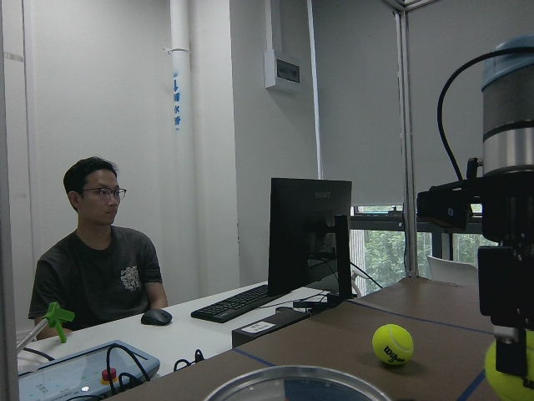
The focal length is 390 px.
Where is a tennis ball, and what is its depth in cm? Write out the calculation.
Pixel: (392, 338)
Edge pixels: (372, 344), (413, 344)
Apparent size = 413 - 372 = 41 px
Real size ~ 6.7 cm
Depth = focal length * real size / apparent size = 390 * 6.7 / 41 = 63.7 cm
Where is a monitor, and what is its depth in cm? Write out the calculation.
Pixel: (309, 238)
Edge pixels: (309, 285), (312, 179)
Apparent size = sqrt((312 - 309)**2 + (285 - 179)**2) = 106 px
Real size ~ 32.3 cm
Depth = focal length * real size / apparent size = 390 * 32.3 / 106 = 118.8 cm
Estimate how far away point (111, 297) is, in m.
1.497
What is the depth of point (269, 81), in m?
2.700
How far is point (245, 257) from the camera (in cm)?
250.9
